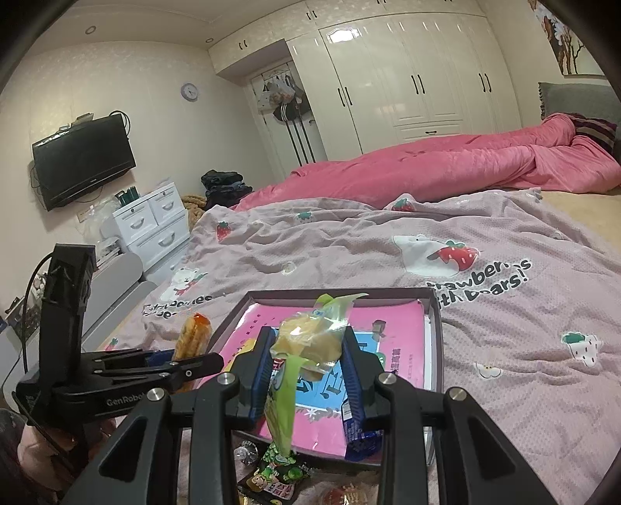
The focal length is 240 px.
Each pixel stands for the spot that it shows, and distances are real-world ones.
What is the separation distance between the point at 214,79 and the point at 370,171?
111.86 inches

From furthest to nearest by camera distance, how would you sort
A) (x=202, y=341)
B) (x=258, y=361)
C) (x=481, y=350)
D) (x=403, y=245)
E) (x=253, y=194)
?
(x=253, y=194) → (x=403, y=245) → (x=481, y=350) → (x=202, y=341) → (x=258, y=361)

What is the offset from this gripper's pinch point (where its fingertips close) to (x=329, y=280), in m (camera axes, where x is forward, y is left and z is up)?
(0.287, -0.037, 0.021)

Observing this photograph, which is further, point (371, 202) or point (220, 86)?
point (220, 86)

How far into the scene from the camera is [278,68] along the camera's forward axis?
2369 millimetres

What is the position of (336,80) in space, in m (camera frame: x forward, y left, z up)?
(1.908, -0.301, 2.017)

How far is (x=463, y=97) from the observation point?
1580 millimetres

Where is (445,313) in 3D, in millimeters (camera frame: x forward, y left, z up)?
(277, -184, -56)

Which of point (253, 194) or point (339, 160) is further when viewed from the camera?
point (339, 160)

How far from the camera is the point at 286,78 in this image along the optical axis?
2447mm

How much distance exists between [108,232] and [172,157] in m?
1.003

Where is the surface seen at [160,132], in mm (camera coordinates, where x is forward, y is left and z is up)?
(1536, 1304, 1230)

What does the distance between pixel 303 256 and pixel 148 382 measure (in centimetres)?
41.3

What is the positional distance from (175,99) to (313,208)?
224.5 centimetres

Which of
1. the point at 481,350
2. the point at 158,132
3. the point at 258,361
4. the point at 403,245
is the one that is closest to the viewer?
the point at 258,361

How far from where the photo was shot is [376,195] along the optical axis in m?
0.635

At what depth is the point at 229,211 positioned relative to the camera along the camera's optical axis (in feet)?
2.540

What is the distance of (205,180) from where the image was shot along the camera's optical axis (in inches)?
80.94

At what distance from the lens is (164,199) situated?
4.429ft

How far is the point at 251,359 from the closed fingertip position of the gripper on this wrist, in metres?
0.044

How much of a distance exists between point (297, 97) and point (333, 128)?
943 mm

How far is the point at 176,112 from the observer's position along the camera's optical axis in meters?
1.662

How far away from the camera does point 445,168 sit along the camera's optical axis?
0.589 metres

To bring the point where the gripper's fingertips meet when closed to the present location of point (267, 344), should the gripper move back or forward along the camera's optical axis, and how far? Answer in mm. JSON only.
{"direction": "back", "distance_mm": 23}

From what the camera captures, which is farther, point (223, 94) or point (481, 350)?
point (223, 94)

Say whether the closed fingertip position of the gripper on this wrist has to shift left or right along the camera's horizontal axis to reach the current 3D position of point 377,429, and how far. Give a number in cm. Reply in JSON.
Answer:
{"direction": "right", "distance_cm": 2.2}

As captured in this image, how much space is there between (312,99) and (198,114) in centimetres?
124.4
